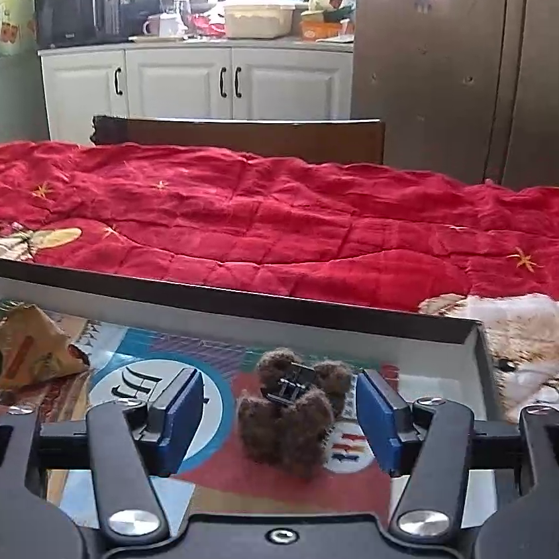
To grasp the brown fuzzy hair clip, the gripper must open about 3.9 cm.
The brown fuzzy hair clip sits 19.8 cm from the camera.
